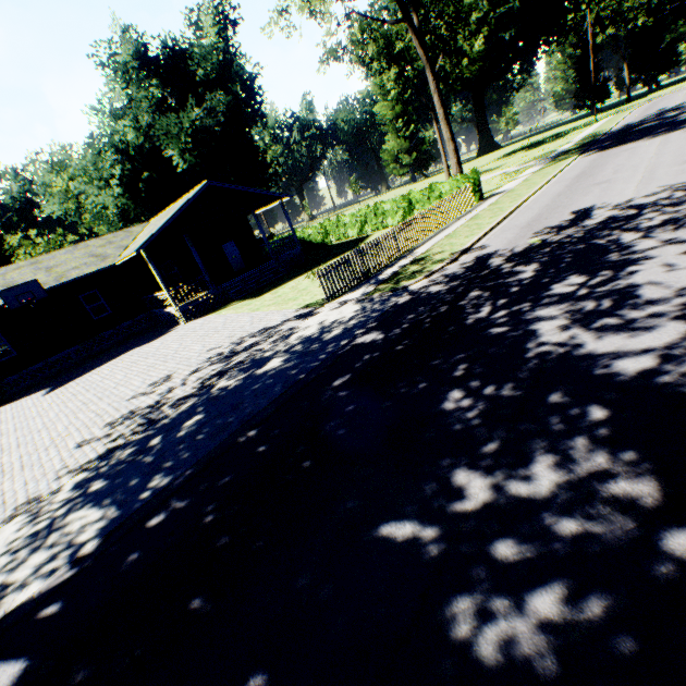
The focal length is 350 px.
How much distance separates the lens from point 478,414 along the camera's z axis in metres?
4.91

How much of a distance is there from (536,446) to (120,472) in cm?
751

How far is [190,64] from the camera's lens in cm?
3490

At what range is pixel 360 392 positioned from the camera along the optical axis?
655 cm

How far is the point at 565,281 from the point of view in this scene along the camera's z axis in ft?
25.0

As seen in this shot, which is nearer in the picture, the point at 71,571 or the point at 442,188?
the point at 71,571

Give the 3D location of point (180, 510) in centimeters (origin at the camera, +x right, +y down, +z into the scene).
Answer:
(-251, 257, 536)

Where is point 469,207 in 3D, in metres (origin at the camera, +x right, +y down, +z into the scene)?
(7.45, -7.95, 20.46)

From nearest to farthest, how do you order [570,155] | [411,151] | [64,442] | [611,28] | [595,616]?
[595,616]
[64,442]
[570,155]
[611,28]
[411,151]

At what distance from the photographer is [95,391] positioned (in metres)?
13.9

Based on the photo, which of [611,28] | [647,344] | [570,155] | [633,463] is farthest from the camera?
[611,28]

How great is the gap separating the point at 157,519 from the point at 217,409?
114 inches

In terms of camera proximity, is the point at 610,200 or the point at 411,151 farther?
the point at 411,151

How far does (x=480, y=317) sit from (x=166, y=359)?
1234cm

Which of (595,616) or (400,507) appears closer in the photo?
(595,616)

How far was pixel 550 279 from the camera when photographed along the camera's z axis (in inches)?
315

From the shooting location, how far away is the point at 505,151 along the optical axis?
194 feet

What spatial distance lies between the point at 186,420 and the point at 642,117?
146ft

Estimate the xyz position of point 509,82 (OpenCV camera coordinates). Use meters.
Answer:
(33.57, -52.69, 70.58)

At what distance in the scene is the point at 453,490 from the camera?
395cm

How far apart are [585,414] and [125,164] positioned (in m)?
40.4

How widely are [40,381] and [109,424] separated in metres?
14.2

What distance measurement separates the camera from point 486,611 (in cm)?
283
